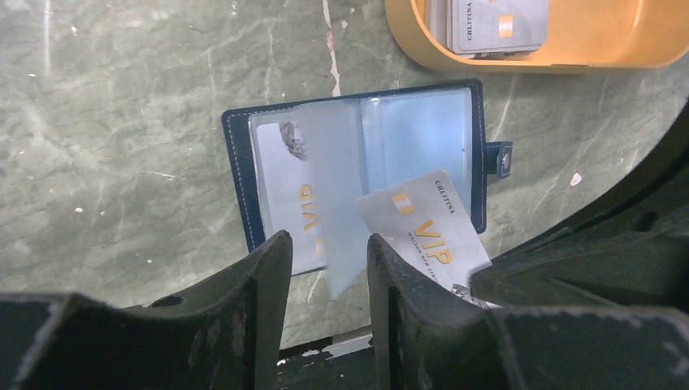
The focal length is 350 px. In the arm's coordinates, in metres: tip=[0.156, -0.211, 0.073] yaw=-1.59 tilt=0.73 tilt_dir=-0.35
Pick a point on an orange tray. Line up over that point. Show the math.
Orange tray: at (608, 34)
Spot straight below the gripper: (306, 208)
Error right in the picture ≈ 0.207 m
Error up in the picture ≈ 0.109 m
Picture right, in the arm's axes = (cos(yaw), sin(yaw)) = (cos(-1.59), sin(-1.59)) = (-0.019, -1.000)
Picture up, in the arm's axes = (-sin(yaw), cos(yaw)) = (1.000, -0.019)
Move = error right × picture right + error up × picture up = 0.207 × (-0.019, -1.000) + 0.109 × (1.000, -0.019) = (0.105, -0.209) m
Goal = tip + move = (0.156, -0.211) + (0.105, -0.209) = (0.261, -0.420) m
Distance to move = √(0.105² + (-0.209)²) = 0.234 m
Lined up before moving (within 0.02 m)? 0.234 ≥ 0.02, so no
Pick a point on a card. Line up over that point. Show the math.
Card: at (414, 213)
Spot straight below the gripper: (306, 208)
Error right in the picture ≈ 0.047 m
Error up in the picture ≈ 0.005 m
Picture right, in the arm's axes = (cos(yaw), sin(yaw)) = (cos(-1.59), sin(-1.59)) = (-0.019, -1.000)
Picture up, in the arm's axes = (-sin(yaw), cos(yaw)) = (1.000, -0.019)
Move = error right × picture right + error up × picture up = 0.047 × (-0.019, -1.000) + 0.005 × (1.000, -0.019) = (0.004, -0.047) m
Goal = tip + move = (0.156, -0.211) + (0.004, -0.047) = (0.160, -0.258) m
Distance to move = √(0.004² + (-0.047)²) = 0.047 m
Lined up before moving (within 0.02 m)? 0.047 ≥ 0.02, so no
